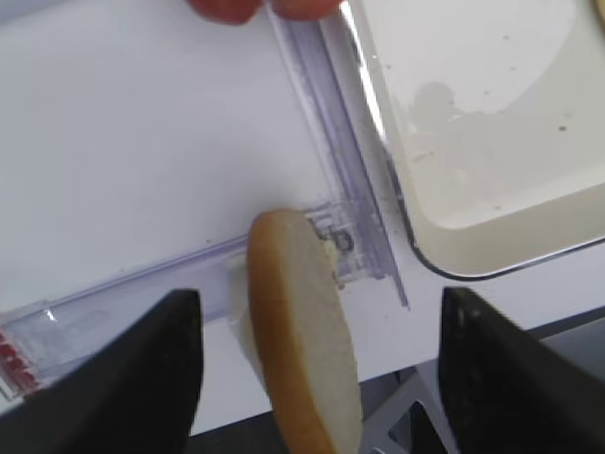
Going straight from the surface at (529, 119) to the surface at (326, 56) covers 8.6 centimeters.
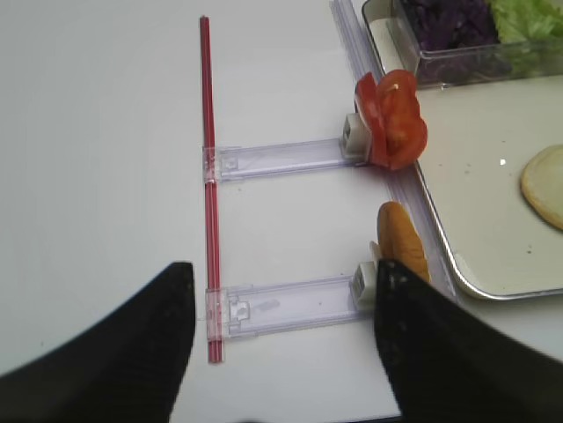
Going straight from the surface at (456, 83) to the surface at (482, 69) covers 2.6 centimeters.
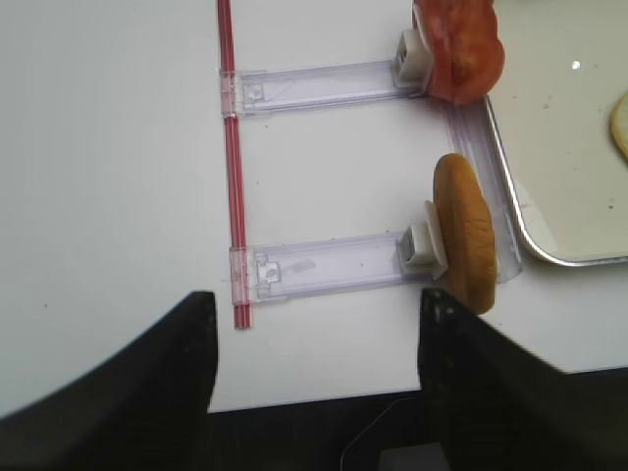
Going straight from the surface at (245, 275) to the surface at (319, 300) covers 5.2 centimeters.
